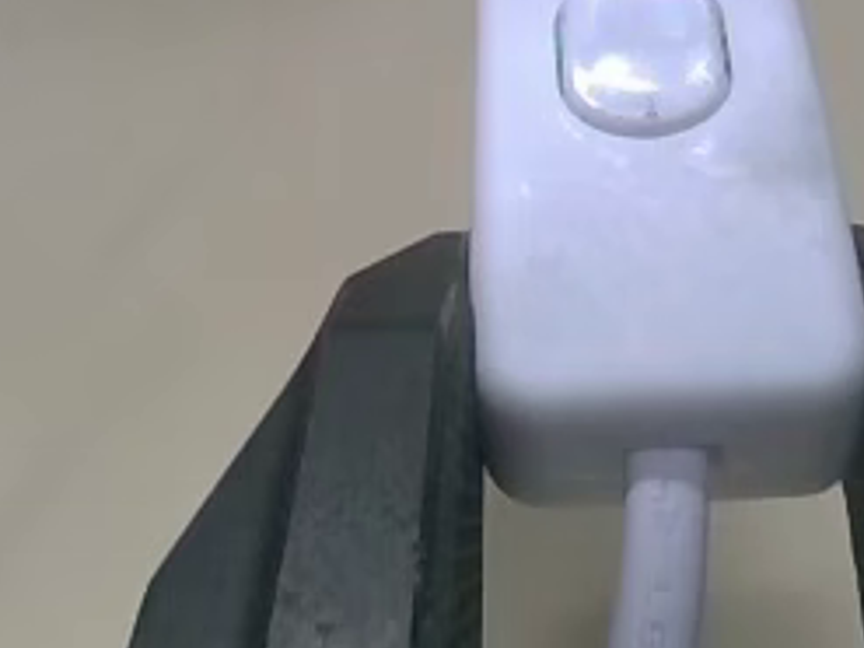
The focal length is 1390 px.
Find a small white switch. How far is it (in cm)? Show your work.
Location: (645, 64)
Edge pixels: (557, 49), (725, 49)
Span in pixels = 725 - 557 = 168 px
Actual span: about 1.1 cm
Distance from the camera = focal length * actual span / span in pixels = 1390 * 1.1 / 168 = 9.1 cm
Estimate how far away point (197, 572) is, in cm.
6.7
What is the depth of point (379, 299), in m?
0.084
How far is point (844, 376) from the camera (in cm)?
7.9
